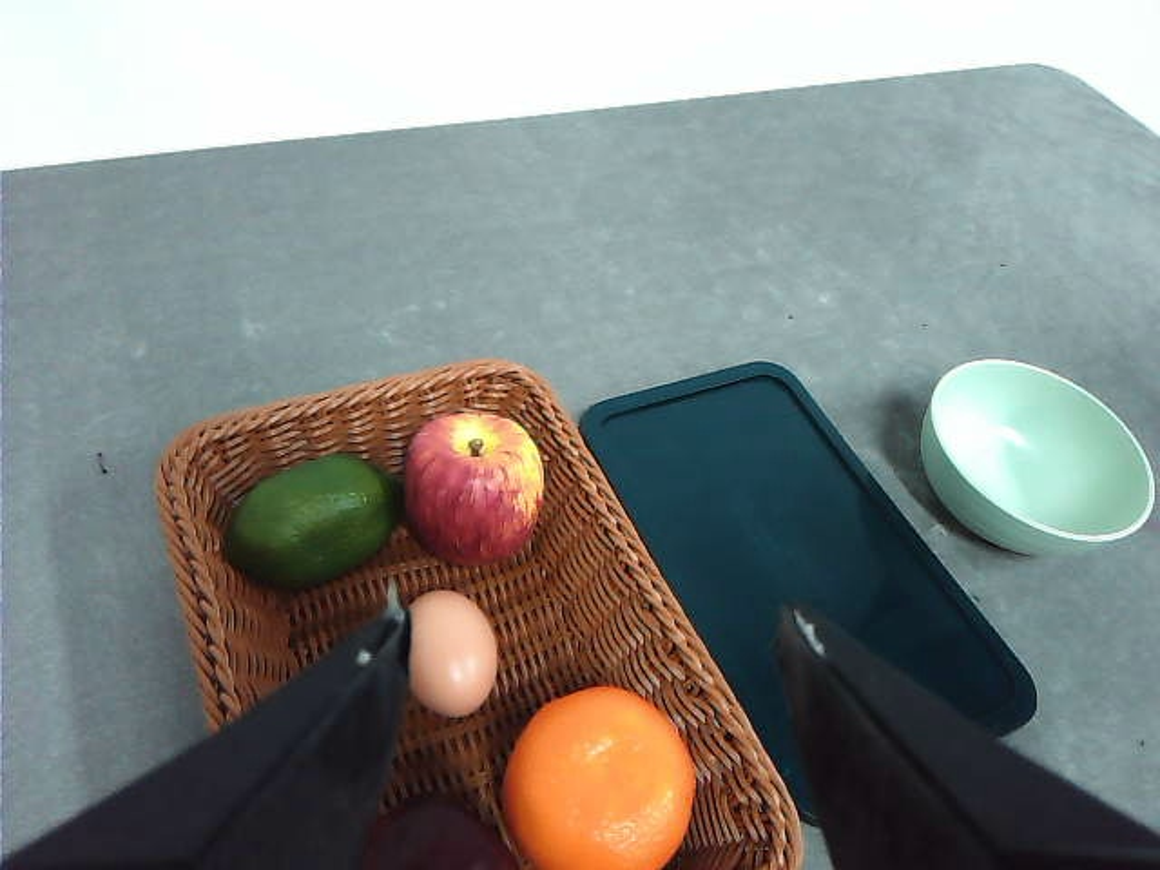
(1) Based on the image, is the avocado near [314, 519] more than 98 mm across?
A) Yes
B) No
Solution: B) No
(2) If the avocado near [314, 519] were picked up and set down at the basket near [599, 600], which way would it have moved across the image: left or right?
A) right
B) left
Solution: A) right
(3) Assess: is the apple near [475, 486] too wide for a finger spread of 30 mm?
A) Yes
B) No
Solution: A) Yes
